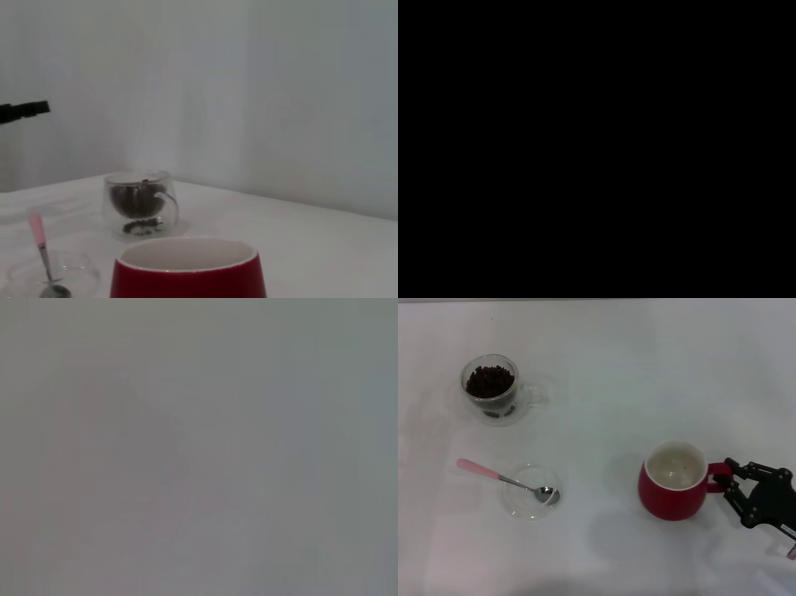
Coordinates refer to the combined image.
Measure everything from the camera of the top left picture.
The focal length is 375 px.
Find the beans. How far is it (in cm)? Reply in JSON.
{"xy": [134, 198], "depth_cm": 46.9}
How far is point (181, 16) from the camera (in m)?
0.690
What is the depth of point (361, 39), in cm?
52.2
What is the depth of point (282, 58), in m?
0.592
